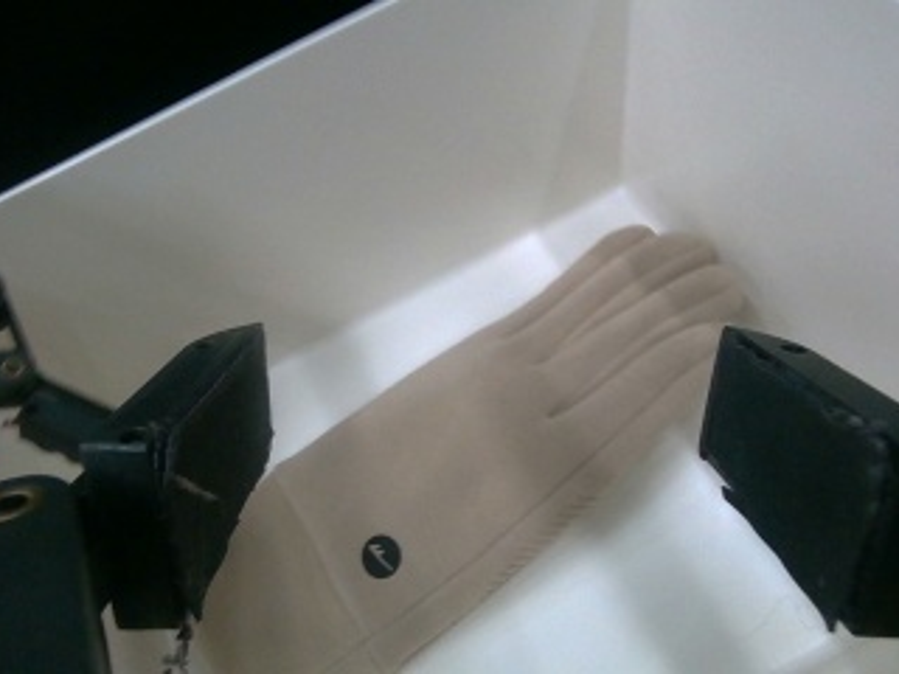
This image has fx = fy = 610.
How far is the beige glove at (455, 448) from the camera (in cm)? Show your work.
Actual size ≈ 8.2 cm
Opposite edges: (403, 380), (536, 554)
Size in the image = √((536 − 403)² + (554 − 380)²) = 219 px
Distance from the camera = focal length × actual size / size in the image = 610 × 8.2 / 219 = 22.8 cm
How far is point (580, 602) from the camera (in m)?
0.22
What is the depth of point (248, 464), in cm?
8.4
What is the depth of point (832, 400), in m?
0.07
